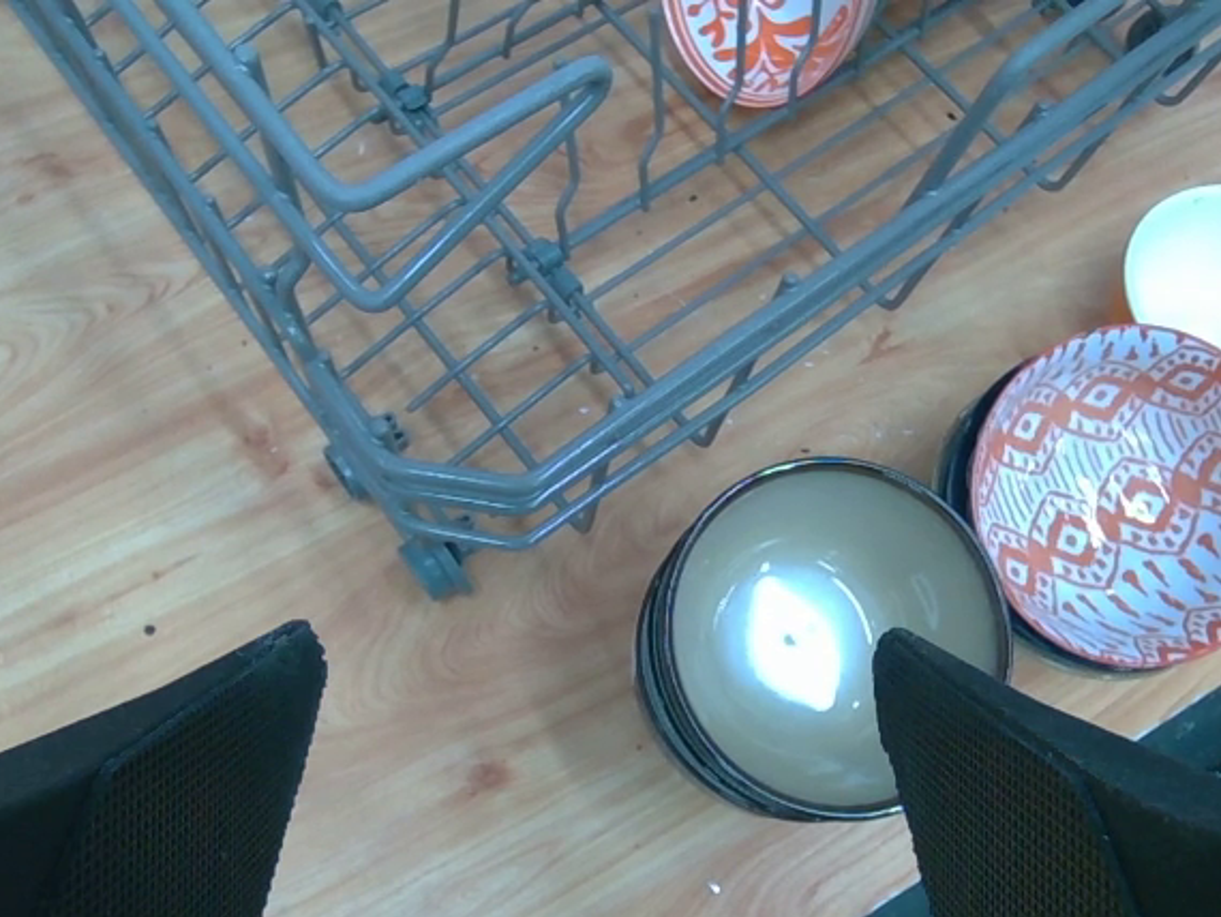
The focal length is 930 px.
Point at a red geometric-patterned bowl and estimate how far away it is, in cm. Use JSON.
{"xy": [1134, 455], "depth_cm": 35.6}
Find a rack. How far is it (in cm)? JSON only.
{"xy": [491, 343], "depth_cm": 40.0}
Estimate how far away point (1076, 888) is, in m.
0.085
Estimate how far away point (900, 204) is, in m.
0.459
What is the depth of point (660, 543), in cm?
39.6
